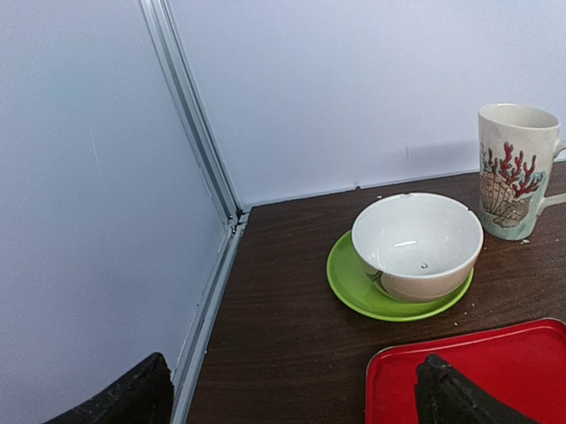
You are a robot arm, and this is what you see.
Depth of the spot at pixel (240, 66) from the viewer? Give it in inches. 15.5 in from the camera.
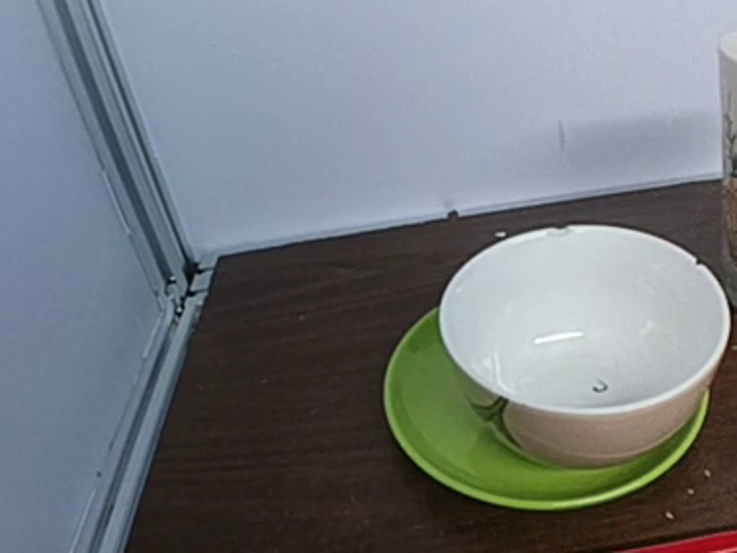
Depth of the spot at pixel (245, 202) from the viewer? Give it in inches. 19.6 in from the camera.
